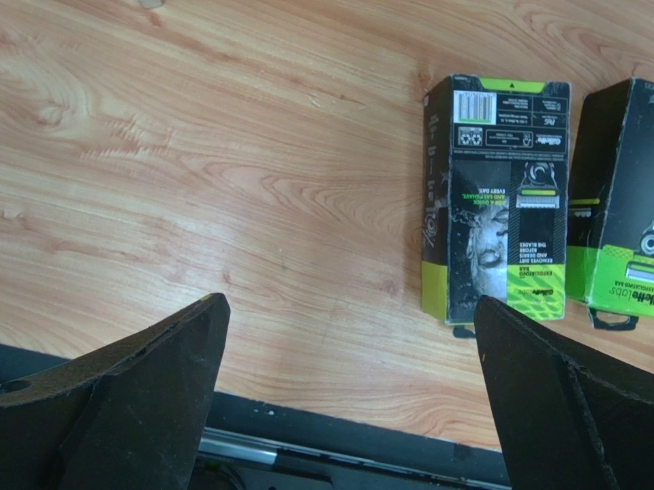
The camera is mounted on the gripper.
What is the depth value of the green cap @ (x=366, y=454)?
I don't see the green cap anywhere in the frame.
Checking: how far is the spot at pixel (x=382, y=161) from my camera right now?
The spot at pixel (x=382, y=161) is at a depth of 36.0 centimetres.
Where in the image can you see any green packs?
(x=497, y=199)
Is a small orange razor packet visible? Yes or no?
No
